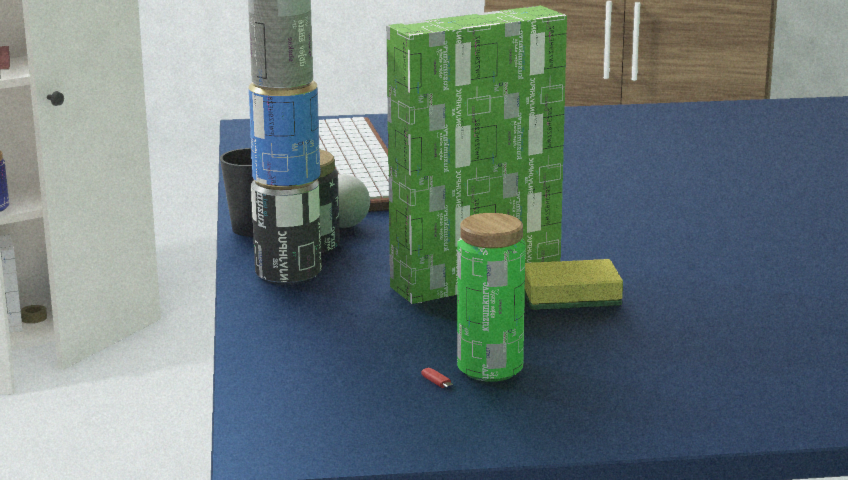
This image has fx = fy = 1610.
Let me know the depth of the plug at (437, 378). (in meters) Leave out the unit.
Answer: 1.53
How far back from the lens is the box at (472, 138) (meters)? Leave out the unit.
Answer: 1.68
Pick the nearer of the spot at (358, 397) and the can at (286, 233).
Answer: spot at (358, 397)
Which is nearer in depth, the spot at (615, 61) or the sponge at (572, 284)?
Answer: sponge at (572, 284)
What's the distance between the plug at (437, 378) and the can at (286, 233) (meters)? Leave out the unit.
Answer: 0.30
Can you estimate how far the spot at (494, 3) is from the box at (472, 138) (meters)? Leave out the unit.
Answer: 1.84
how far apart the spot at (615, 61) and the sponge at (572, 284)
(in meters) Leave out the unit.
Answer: 1.83
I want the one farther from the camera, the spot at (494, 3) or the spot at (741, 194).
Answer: spot at (494, 3)
